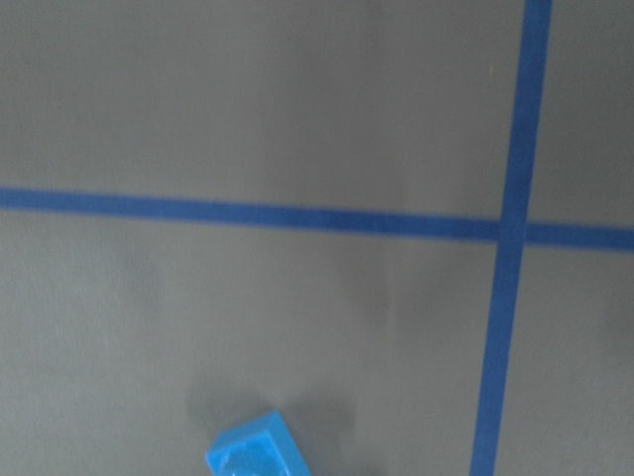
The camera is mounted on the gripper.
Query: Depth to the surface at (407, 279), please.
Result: 20.5 cm.
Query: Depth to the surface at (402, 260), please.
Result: 20.4 cm.
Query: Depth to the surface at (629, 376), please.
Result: 19.9 cm.
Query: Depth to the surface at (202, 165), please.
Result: 20.4 cm.
